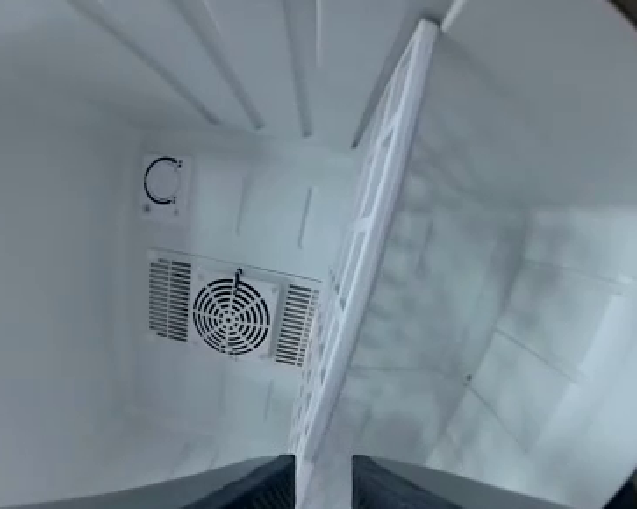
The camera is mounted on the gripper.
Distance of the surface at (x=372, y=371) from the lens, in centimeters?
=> Around 26.1 centimeters.
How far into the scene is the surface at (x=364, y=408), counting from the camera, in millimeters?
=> Around 265 millimeters.
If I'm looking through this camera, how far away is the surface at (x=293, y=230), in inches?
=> Around 9.7 inches.
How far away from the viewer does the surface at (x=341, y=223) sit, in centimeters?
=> Around 24.6 centimeters.
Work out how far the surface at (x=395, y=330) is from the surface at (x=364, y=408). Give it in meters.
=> Around 0.102 meters.
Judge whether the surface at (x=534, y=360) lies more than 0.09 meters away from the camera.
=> Yes.
